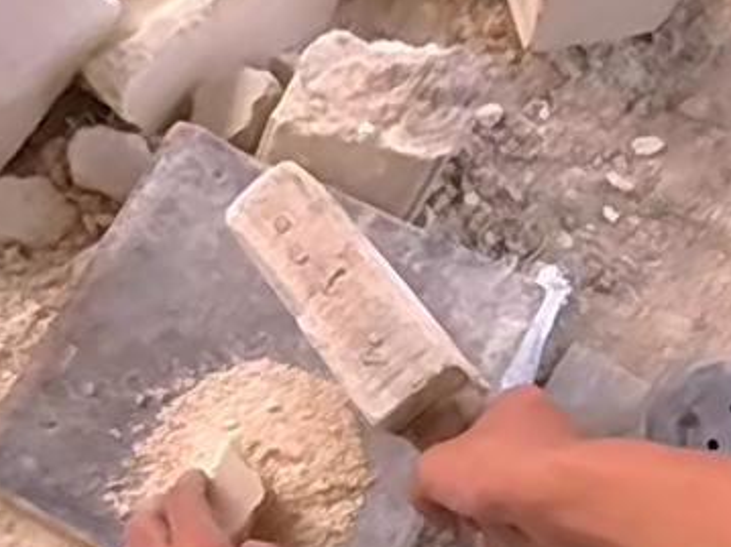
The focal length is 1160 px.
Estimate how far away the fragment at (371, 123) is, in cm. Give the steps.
Edges: (293, 68), (466, 140)
Actual size ~ 11.4 cm
Size in the image = sqrt((466 - 293)**2 + (140 - 68)**2) = 187 px
Depth = focal length * actual size / size in the image = 1160 * 11.4 / 187 = 70.7 cm
